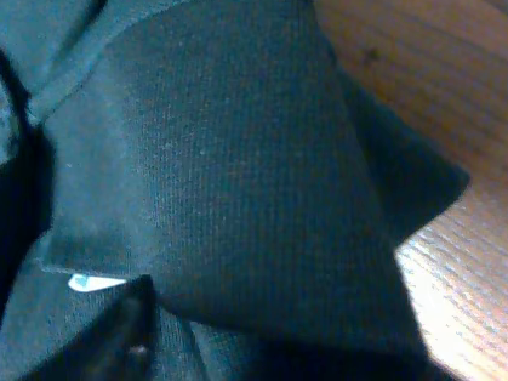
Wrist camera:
Are the gripper fingertips closer than 4.3 in to the dark cloth at (144,121)?
Yes
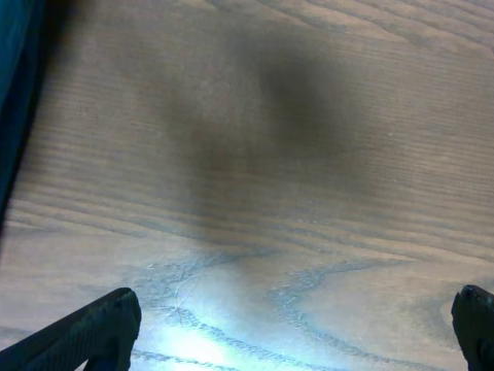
Are the gripper fingertips closer than 3 in to the blue garment at (3,21)?
No
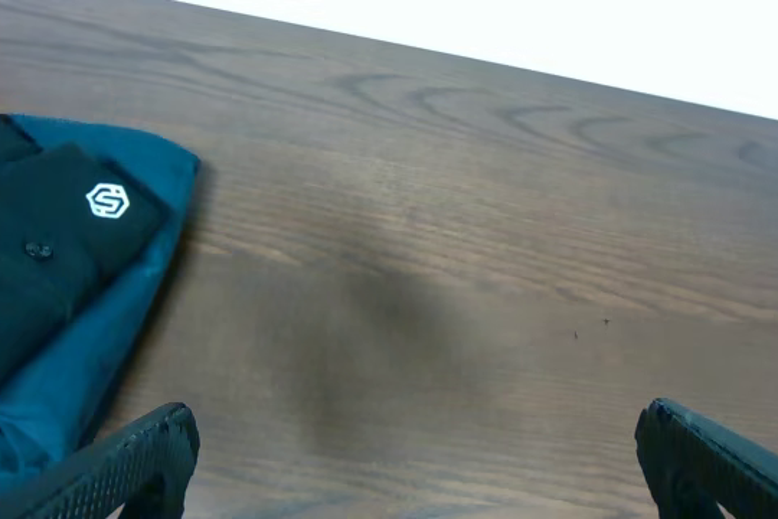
Are the gripper fingertips closer than 20 in to the black fabric at (43,251)?
Yes
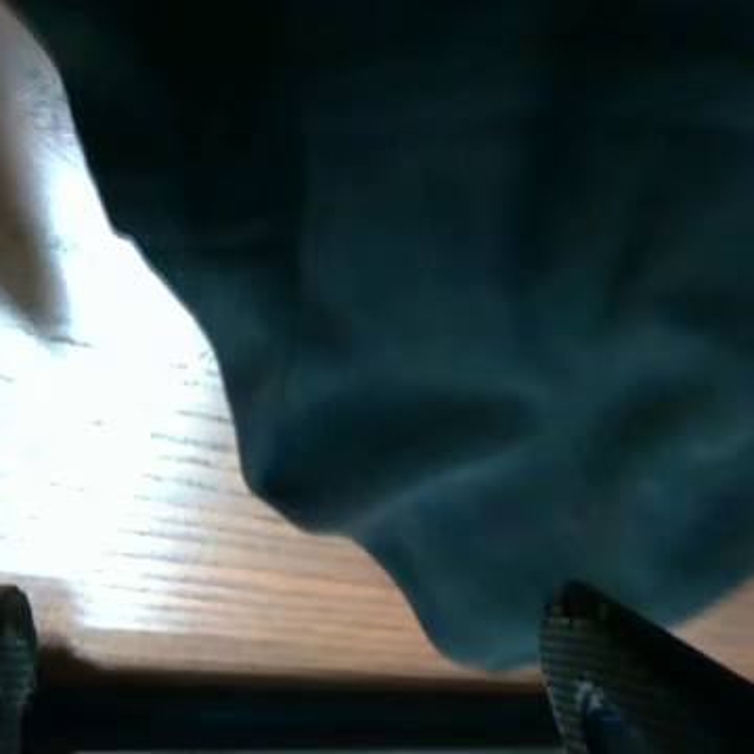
Are the gripper fingertips closer than 1 in to the black fabric at (543,231)?
No
